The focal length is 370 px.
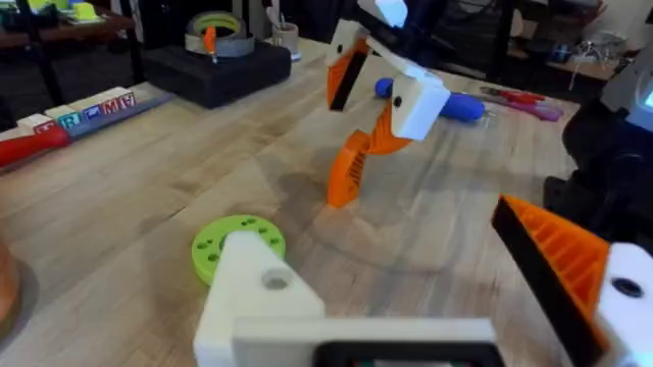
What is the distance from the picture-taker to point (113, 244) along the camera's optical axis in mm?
370

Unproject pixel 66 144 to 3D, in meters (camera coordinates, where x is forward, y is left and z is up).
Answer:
(0.502, 0.347, 0.058)

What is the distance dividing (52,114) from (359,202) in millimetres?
437

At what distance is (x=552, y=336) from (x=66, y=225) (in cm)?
48.3

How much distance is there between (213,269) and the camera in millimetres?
331

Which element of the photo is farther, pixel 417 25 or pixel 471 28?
pixel 471 28

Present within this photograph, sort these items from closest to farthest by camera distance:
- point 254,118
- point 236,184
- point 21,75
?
point 236,184 < point 254,118 < point 21,75

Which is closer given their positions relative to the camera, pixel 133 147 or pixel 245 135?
pixel 133 147

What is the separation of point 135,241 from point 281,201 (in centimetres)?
16.2

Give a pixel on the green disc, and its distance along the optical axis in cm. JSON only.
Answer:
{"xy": [208, 246], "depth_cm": 35.4}

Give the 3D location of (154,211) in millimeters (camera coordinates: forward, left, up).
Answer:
(414, 189, -27)

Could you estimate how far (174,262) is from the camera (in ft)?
1.176

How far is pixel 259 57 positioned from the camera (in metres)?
0.690

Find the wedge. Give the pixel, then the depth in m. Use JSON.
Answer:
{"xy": [351, 167], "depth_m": 0.427}

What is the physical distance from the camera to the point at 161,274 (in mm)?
346

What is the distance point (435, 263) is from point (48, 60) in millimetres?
769

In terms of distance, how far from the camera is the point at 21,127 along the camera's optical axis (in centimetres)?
48.9

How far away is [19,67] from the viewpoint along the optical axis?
2.545m

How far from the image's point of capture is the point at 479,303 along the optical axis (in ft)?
1.164
